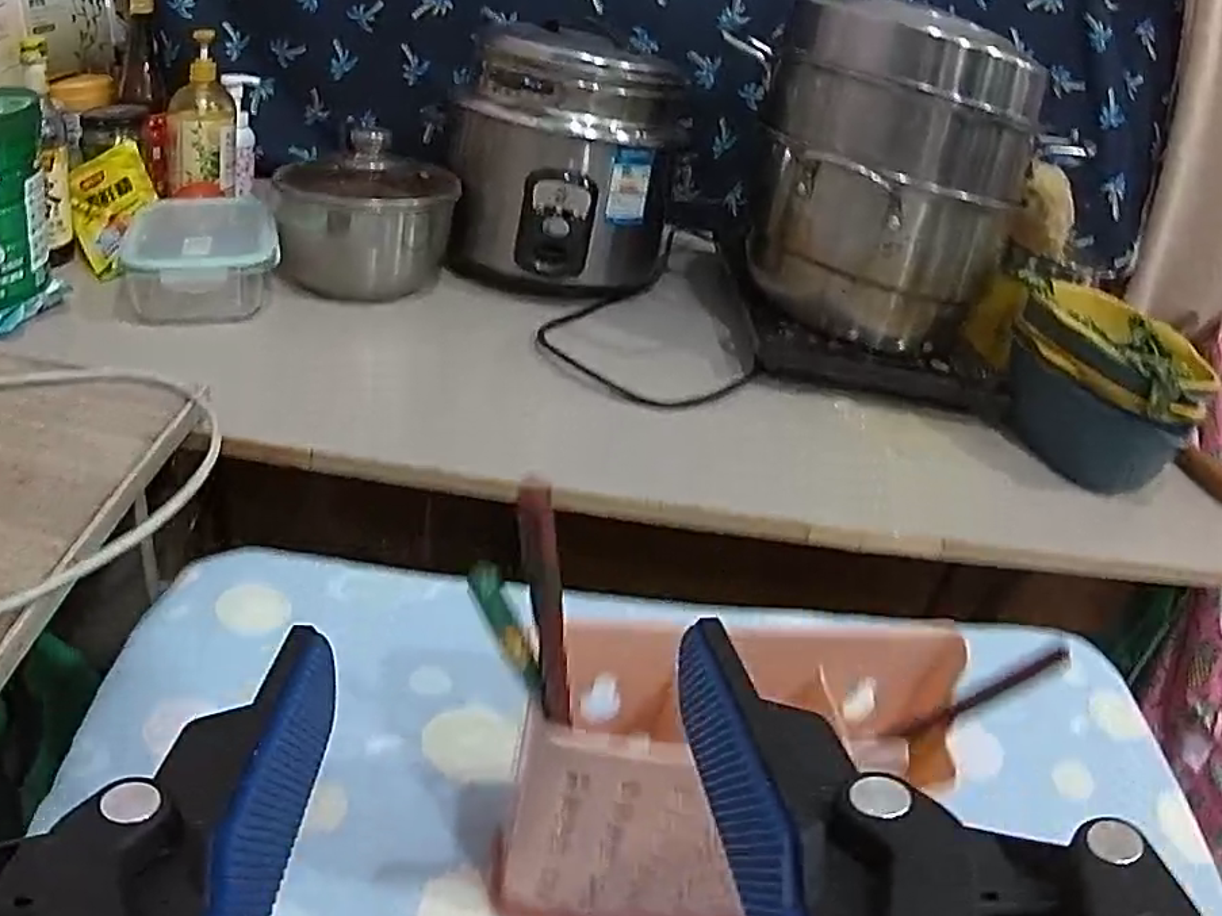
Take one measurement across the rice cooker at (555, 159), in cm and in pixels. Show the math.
Actual span ≈ 22.8 cm
Endpoints: (449, 148), (672, 172)
Span in the image = √((672 − 449)² + (172 − 148)²) = 224 px
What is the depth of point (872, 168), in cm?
65.2
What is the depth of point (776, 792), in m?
0.079
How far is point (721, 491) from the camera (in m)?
0.590
